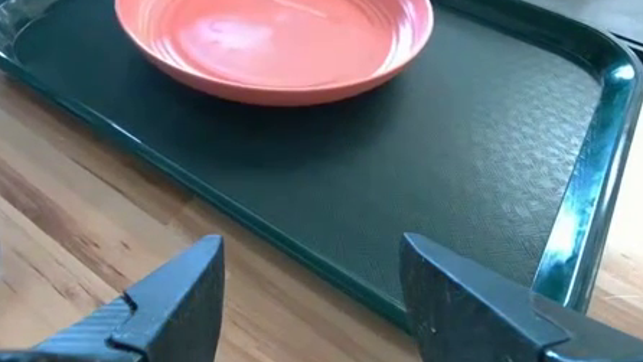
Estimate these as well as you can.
From the camera, how far is the spot at (x=212, y=326)? 89 millimeters
From the camera, how far is the spot at (x=381, y=5)? 403 millimeters
From the camera, how far is the spot at (x=560, y=188)? 324 millimeters
From the camera, how far is the spot at (x=335, y=137)? 326 millimeters
From the camera, how far is the spot at (x=492, y=343)? 72 millimeters
From the camera, how far is the spot at (x=123, y=289)? 234 millimeters
Are the camera and the spot at (x=352, y=152) separated by more than 400 millimeters? no
What distance is there between the spot at (x=123, y=289) and the spot at (x=212, y=326)? 170 millimeters
